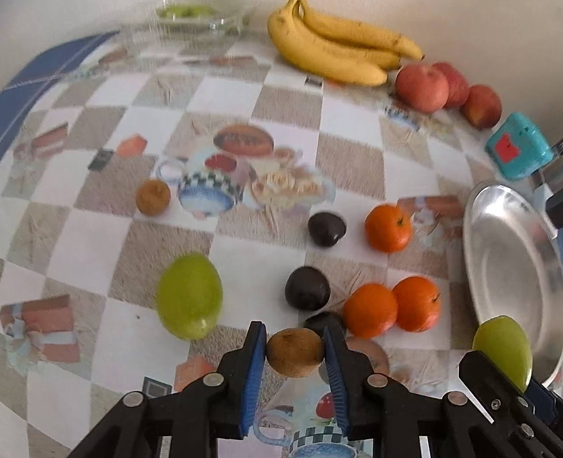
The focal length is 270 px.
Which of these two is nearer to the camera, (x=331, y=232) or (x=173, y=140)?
(x=331, y=232)

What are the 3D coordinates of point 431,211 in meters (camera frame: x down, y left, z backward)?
(-0.020, -0.143, -0.230)

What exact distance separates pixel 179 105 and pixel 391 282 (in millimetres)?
257

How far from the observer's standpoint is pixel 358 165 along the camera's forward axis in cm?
23.6

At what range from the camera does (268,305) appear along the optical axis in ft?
0.56

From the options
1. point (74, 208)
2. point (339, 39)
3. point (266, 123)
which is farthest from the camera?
point (339, 39)

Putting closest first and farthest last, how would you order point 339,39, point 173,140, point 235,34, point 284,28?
point 173,140
point 284,28
point 339,39
point 235,34

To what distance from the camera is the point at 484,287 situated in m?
0.20

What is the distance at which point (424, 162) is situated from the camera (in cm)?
25.9

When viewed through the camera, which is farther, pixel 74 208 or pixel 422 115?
pixel 422 115

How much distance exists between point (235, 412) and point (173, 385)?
3.95 inches

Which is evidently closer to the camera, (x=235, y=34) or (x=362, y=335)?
(x=362, y=335)

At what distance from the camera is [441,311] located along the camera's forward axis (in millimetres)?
187

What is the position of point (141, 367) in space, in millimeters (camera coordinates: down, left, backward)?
(85, 90, -137)

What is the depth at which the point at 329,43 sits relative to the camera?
0.30 meters

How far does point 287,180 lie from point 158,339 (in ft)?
0.50

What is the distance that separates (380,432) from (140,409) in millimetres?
69

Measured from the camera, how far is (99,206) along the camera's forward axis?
0.18m

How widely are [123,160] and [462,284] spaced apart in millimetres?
325

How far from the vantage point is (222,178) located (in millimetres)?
207

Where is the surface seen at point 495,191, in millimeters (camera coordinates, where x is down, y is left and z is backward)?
(-50, -239, -231)

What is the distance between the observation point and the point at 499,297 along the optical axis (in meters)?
0.20

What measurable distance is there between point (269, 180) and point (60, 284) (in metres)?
0.19
